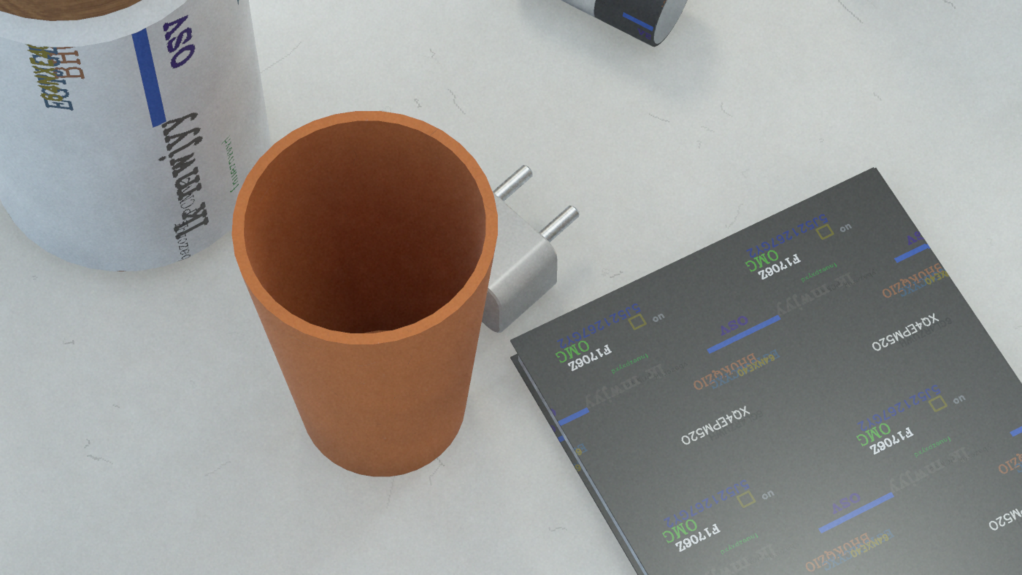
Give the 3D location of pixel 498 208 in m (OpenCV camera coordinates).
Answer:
(-0.003, -0.023, 0.821)

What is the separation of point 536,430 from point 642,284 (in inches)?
2.04

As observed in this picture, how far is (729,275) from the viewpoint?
82.6 centimetres

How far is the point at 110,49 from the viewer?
729 mm

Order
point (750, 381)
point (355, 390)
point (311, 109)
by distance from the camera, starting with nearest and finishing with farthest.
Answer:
point (355, 390)
point (750, 381)
point (311, 109)

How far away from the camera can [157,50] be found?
2.425 ft

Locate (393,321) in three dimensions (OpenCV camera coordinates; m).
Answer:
(-0.034, 0.010, 0.823)

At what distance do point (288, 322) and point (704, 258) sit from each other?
15.9 cm

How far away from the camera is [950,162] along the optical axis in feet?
2.809

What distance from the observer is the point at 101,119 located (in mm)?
757

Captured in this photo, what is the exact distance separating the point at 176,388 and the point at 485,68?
0.454ft

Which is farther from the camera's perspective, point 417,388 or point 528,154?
point 528,154

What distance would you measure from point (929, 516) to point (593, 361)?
0.339ft

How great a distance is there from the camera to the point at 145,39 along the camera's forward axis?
0.732 meters

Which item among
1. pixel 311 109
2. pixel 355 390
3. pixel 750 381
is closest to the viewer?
pixel 355 390

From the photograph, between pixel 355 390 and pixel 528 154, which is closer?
pixel 355 390

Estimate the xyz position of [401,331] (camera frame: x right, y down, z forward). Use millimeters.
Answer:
(-27, 11, 714)

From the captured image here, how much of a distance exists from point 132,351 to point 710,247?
0.169m

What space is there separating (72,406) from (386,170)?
0.421 ft

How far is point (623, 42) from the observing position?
87.6 cm

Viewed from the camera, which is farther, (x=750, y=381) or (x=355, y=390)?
(x=750, y=381)

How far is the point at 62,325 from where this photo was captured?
2.733 ft

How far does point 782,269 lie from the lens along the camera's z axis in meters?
0.826
